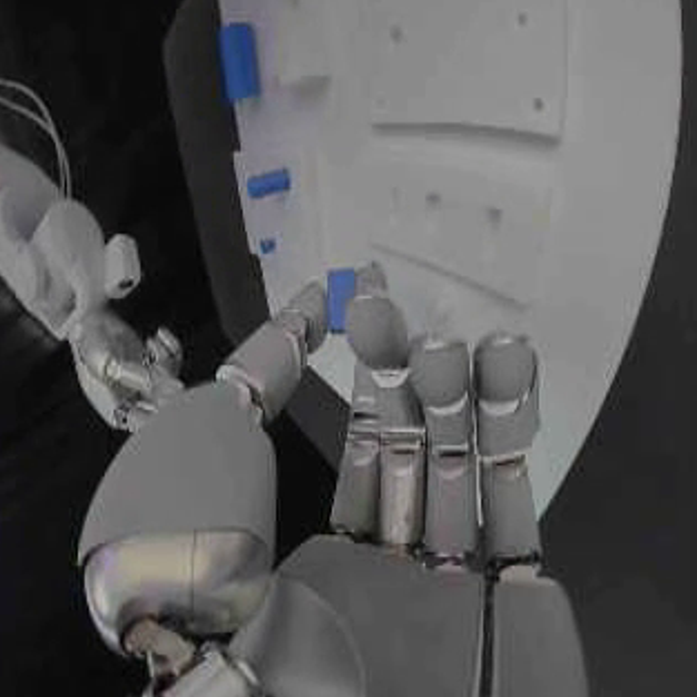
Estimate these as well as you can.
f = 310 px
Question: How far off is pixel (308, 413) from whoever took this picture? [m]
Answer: 0.476 m

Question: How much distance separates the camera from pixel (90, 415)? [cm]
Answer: 88.5 cm

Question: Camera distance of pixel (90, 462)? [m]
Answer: 0.779 m

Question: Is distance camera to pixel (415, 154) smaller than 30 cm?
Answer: yes

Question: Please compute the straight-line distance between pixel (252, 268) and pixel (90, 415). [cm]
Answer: 100.1 cm

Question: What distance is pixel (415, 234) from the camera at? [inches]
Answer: 7.1 in

